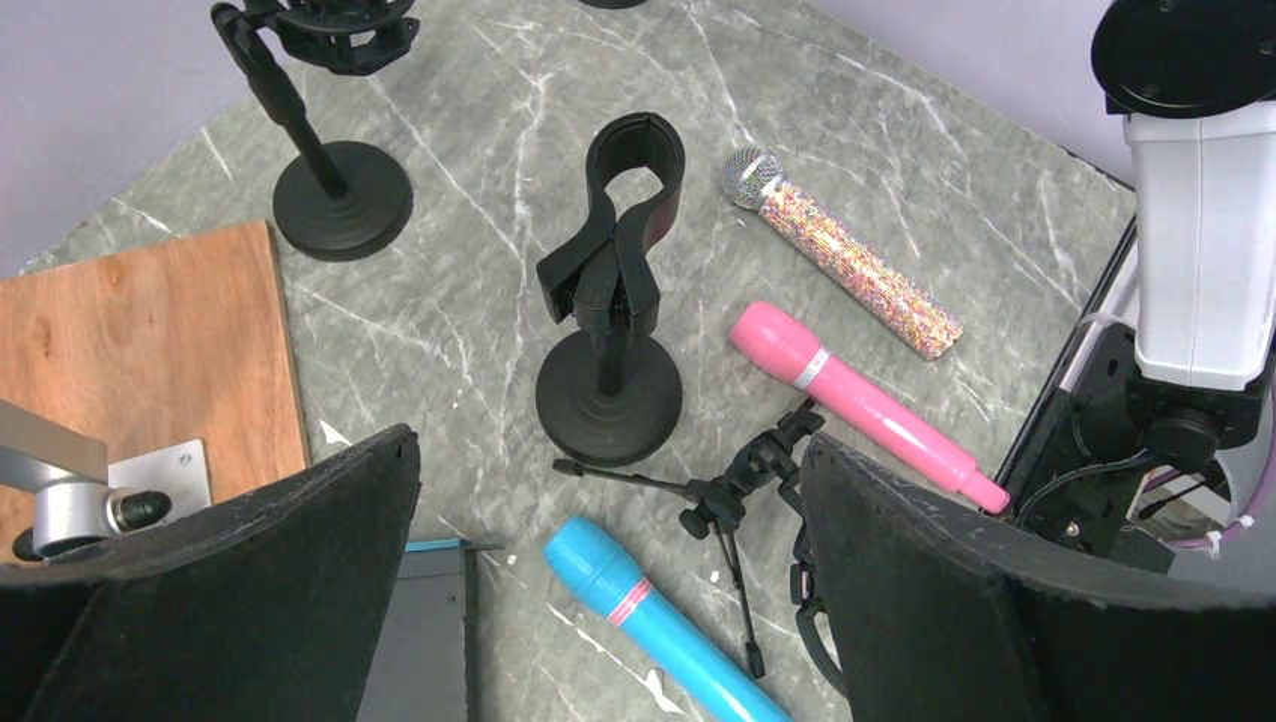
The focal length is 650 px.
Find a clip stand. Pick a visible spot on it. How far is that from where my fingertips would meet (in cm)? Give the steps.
Where the fingertips would meet: pixel (609, 441), depth ≈ 14.9 cm
Clip stand: pixel (608, 384), depth ≈ 45.8 cm
Forward = object depth − fingertip depth = 45.8 − 14.9 = 30.9 cm
Right of the fingertips ≈ -1.3 cm
Down from the fingertips ≈ -0.4 cm
Distance = √(forward² + right² + down²) = √(30.9² + (-1.3)² + (-0.4)²) = 30.9 cm
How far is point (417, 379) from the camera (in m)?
0.49
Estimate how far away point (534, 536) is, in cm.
45.9
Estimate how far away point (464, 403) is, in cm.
48.9
